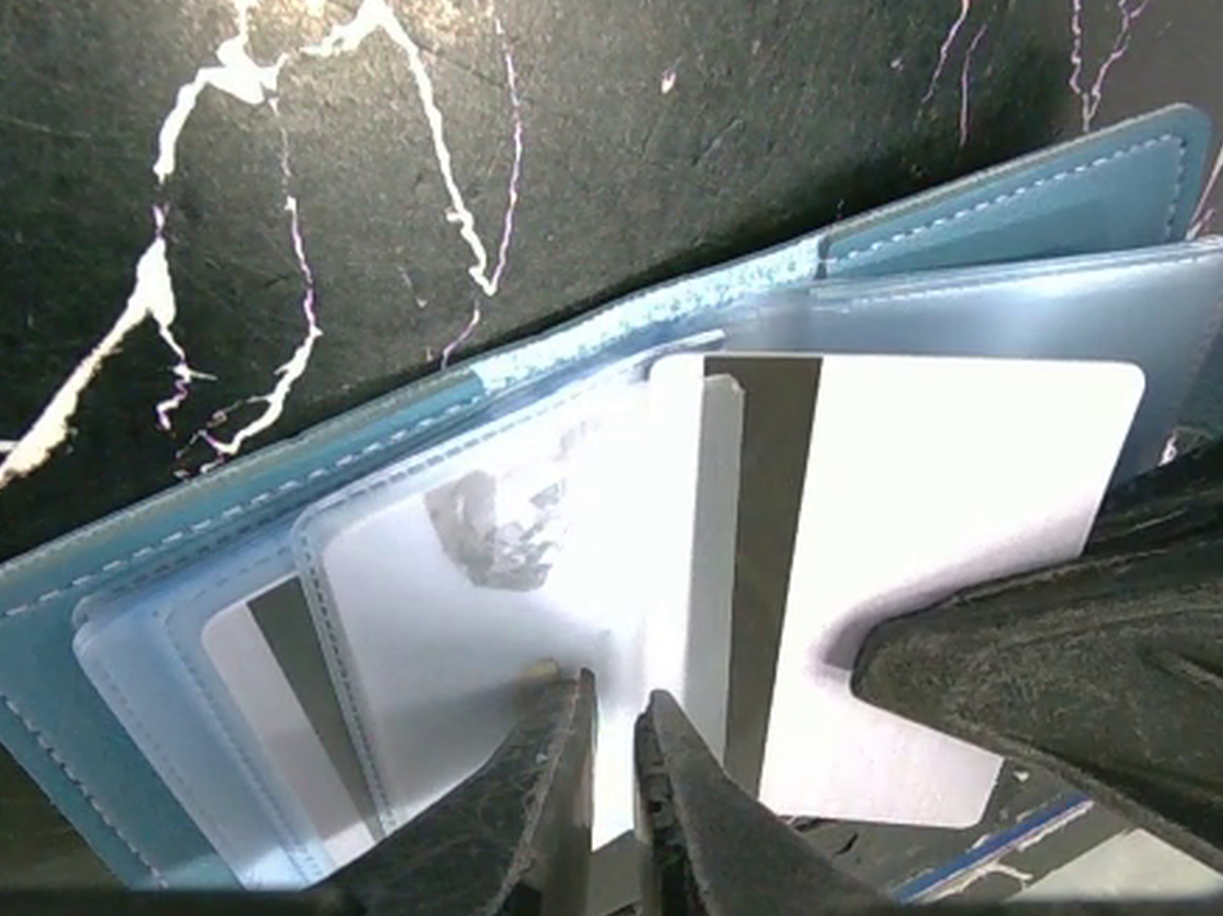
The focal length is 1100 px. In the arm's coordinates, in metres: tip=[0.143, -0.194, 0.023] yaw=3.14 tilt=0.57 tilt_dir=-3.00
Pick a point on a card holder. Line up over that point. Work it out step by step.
Card holder: pixel (1, 632)
Going straight down, the gripper lands at: (604, 697)
Offset right in the picture ≈ -0.060 m
Offset up in the picture ≈ 0.044 m
Picture right, in the arm's axes = (cos(yaw), sin(yaw)) = (cos(3.14), sin(3.14)) = (-1.000, 0.002)
Picture up, in the arm's axes = (-sin(yaw), cos(yaw)) = (-0.002, -1.000)
Move = offset right * picture right + offset up * picture up = -0.060 * (-1.000, 0.002) + 0.044 * (-0.002, -1.000) = (0.060, -0.044) m
New position = tip + move = (0.143, -0.194) + (0.060, -0.044) = (0.203, -0.238) m
Length of the move = sqrt(0.060^2 + (-0.044)^2) = 0.074 m
Lined up already (within 0.02 m)? 0.074 >= 0.02, so no
